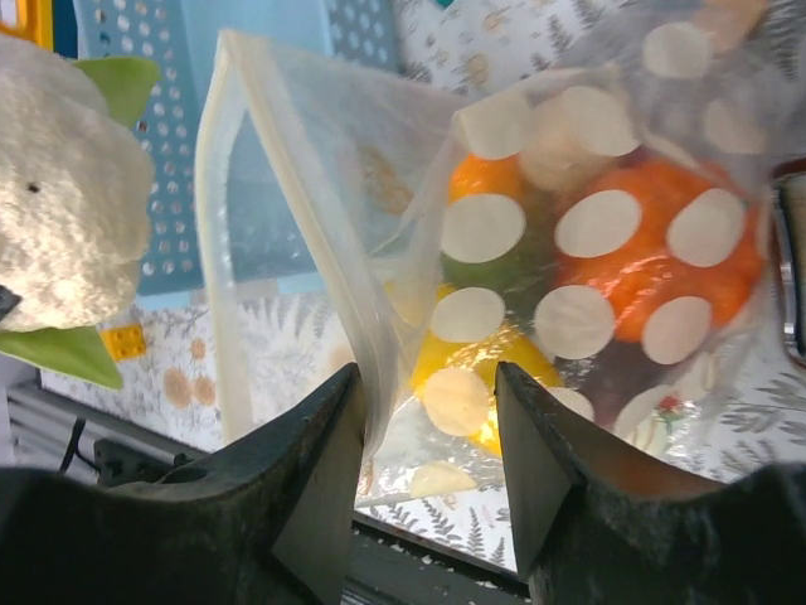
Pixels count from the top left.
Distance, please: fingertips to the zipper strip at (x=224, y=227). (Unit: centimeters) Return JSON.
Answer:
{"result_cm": 15.1}
